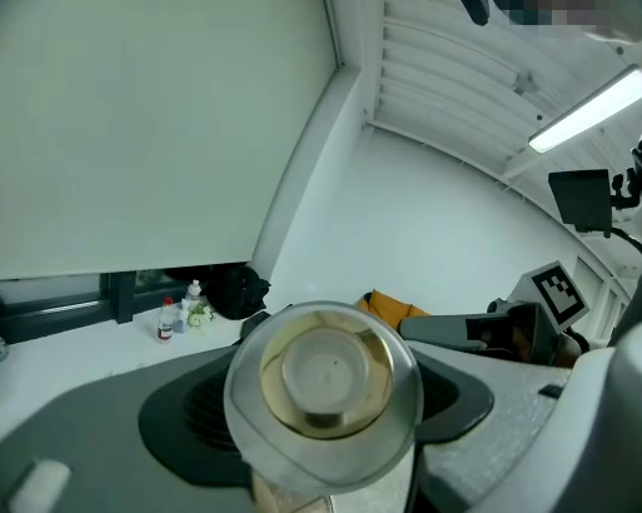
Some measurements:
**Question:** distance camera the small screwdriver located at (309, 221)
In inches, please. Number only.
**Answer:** not in this picture

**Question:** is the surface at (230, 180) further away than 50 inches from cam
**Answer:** no

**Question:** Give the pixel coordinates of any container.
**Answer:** (323, 391)

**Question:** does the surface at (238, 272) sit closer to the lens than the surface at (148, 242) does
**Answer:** no

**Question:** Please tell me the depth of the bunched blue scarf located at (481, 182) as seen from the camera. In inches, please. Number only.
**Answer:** not in frame

